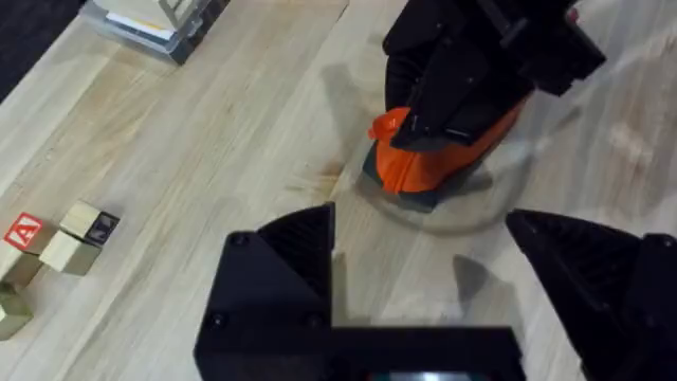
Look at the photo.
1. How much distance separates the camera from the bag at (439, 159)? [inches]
It's about 12.0 inches away.
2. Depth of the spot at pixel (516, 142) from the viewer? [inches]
Its depth is about 14.9 inches.
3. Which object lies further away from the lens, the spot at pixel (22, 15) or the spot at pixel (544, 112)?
My answer is the spot at pixel (22, 15).
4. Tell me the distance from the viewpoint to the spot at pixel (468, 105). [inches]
That's 7.8 inches.
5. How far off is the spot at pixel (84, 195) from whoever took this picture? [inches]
About 15.8 inches.
